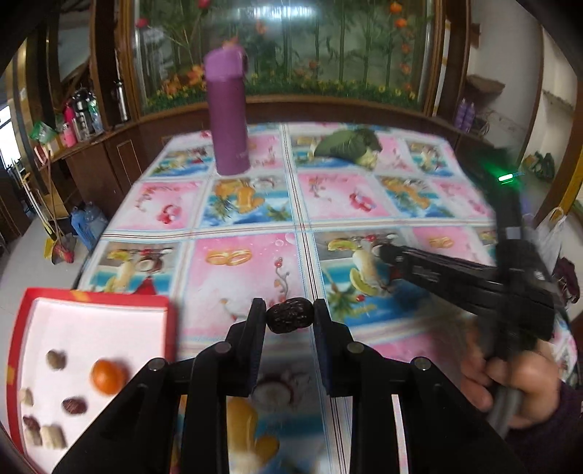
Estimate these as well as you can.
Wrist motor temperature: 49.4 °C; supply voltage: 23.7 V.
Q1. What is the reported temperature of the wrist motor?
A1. 49.4 °C

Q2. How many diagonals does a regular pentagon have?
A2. Five diagonals

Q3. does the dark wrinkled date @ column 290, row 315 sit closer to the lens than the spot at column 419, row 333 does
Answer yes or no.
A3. yes

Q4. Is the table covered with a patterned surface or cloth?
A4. Yes, the table has a colourful pattern across it.

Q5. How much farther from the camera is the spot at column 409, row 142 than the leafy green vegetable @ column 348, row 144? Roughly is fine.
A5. The offset in depth of the spot at column 409, row 142 relative to the leafy green vegetable @ column 348, row 144 is 76 millimetres.

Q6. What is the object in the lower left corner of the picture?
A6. It is a white box with a red rim, holding several small items.

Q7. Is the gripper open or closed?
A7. Closed around an object

